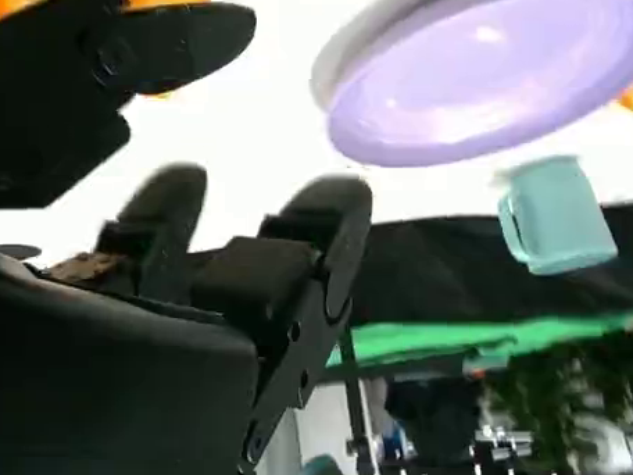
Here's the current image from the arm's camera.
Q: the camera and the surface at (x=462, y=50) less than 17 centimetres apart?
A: no
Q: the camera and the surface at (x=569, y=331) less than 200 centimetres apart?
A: yes
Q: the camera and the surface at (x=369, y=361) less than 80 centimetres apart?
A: no
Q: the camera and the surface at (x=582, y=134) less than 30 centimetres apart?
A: no
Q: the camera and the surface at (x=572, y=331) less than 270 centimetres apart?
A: yes
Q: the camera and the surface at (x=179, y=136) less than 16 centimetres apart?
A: no
